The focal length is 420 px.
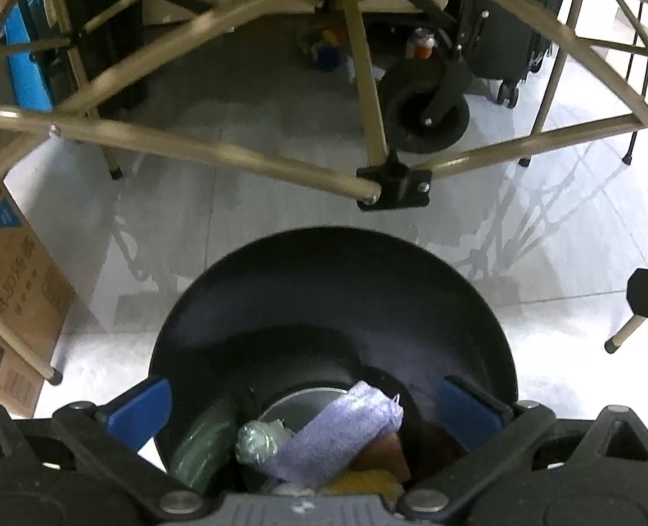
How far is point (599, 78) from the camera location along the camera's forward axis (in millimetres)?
190

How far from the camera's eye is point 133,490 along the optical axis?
58 millimetres

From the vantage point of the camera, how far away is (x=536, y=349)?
539 mm

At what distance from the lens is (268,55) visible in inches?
41.19

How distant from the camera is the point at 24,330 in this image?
440 mm

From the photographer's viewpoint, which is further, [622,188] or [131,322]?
[622,188]

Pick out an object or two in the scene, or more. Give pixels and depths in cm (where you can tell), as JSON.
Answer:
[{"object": "yellow scrap", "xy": [364, 479]}, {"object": "purple cloth roll", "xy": [336, 437]}, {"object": "brown scrap", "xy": [387, 454]}, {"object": "black bin", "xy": [334, 294], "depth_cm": 32.5}, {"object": "pale green wad", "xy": [258, 441]}]

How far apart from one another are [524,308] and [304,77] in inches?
29.20

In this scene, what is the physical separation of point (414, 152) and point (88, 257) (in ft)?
2.030

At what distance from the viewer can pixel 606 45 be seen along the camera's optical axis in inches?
18.22

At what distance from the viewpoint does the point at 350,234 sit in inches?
11.43

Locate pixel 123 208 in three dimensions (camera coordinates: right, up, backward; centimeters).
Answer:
(-35.8, 10.1, -69.0)

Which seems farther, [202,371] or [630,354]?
[630,354]

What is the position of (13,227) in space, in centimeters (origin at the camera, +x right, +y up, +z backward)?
(-38.5, 4.8, -41.7)

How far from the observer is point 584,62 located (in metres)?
0.182

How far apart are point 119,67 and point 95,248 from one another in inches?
20.88

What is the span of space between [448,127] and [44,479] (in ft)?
2.595

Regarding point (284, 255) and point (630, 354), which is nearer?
point (284, 255)
